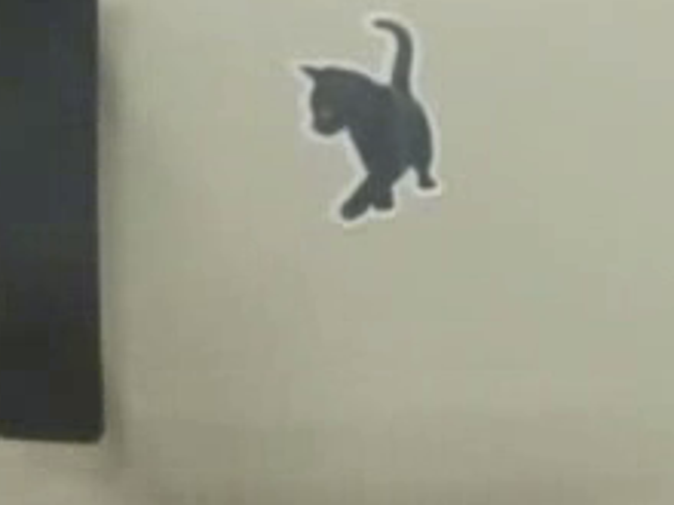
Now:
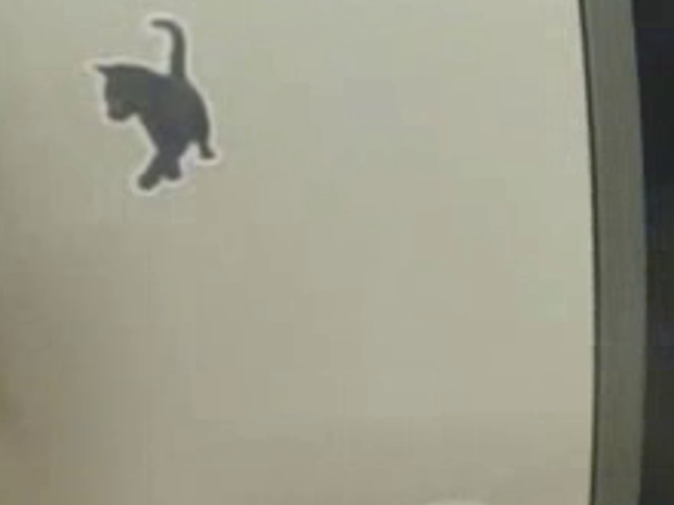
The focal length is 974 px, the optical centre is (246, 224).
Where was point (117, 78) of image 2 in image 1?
[328, 83]
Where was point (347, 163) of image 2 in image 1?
[578, 199]
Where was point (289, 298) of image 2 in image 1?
[496, 348]
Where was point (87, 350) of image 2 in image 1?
[252, 395]
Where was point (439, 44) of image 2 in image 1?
out of view
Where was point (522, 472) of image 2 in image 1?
out of view
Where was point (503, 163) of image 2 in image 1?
out of view
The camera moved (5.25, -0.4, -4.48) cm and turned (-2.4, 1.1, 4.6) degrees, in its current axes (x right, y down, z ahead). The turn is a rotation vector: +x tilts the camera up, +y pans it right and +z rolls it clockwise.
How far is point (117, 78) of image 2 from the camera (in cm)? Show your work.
Match in image 1: (328, 83)
Lens distortion: too large to triangulate
Depth by eye ≈ 29.8 cm
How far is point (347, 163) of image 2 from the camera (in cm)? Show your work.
Match in image 1: (578, 199)
Lens distortion: too large to triangulate
Depth by eye ≈ 30.0 cm
